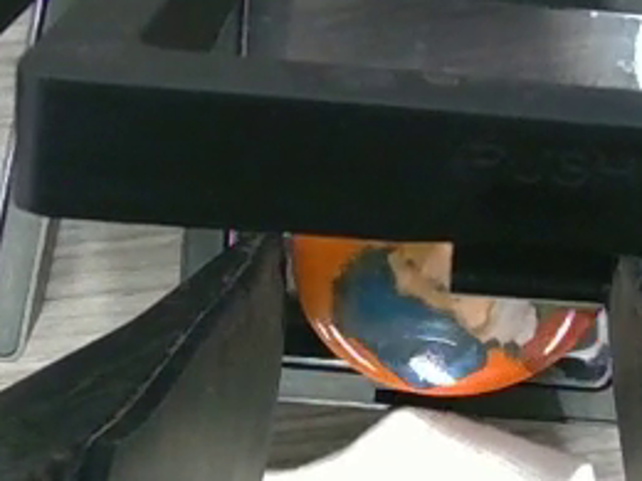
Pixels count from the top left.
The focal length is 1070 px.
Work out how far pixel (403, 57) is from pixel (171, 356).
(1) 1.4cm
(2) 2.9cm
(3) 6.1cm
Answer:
3
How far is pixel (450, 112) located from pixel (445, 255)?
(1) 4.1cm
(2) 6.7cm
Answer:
2
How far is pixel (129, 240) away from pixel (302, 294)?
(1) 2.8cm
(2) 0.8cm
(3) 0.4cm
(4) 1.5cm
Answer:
1
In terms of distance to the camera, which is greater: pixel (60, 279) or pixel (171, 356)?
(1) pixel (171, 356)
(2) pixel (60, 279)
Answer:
2
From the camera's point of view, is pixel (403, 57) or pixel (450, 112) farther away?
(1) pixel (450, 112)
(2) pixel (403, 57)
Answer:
2
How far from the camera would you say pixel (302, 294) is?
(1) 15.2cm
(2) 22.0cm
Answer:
1
